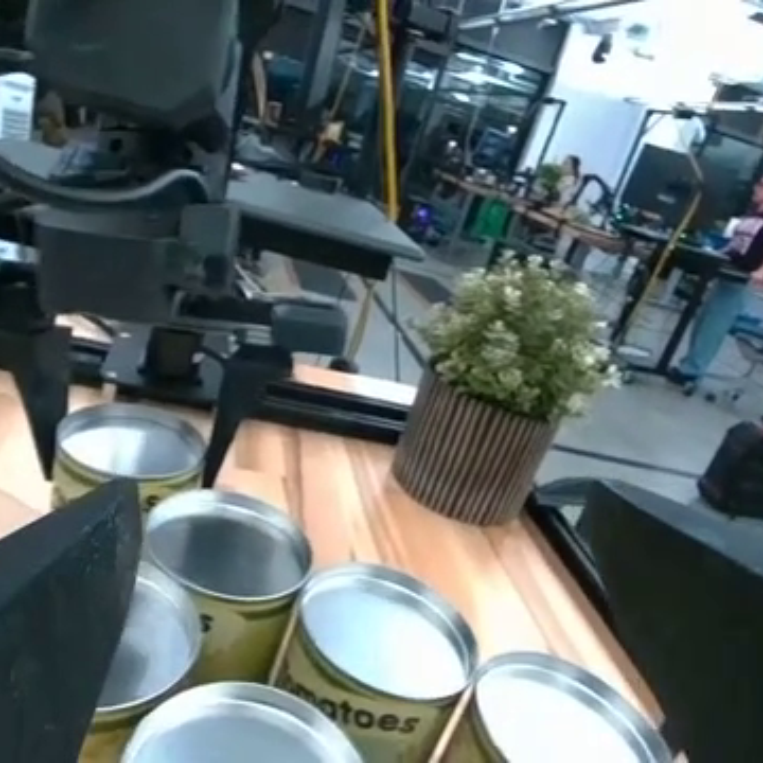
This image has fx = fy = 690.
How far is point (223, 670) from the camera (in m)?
0.24
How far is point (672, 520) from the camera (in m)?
0.09
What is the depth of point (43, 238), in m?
0.24
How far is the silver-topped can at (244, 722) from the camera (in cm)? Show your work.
True size ≈ 5.3 cm
Opposite edges: (143, 722), (329, 722)
Size in the image = 329 − 143 = 186 px
Distance from the camera = focal length × true size / size in the image = 690 × 5.3 / 186 = 19.7 cm
